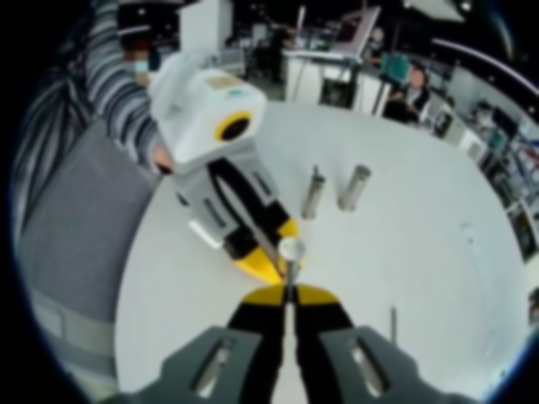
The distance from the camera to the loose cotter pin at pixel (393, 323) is 5in.
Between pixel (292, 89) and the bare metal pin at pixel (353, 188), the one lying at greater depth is pixel (292, 89).
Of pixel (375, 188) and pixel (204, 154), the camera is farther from pixel (375, 188).
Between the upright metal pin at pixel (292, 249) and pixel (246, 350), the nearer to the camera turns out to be pixel (246, 350).
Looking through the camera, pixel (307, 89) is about 67in away.
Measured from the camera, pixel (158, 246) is 7in away.
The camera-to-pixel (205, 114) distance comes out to 3in.
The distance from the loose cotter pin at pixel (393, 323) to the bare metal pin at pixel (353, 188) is 7in.
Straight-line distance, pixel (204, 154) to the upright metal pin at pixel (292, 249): 4in.
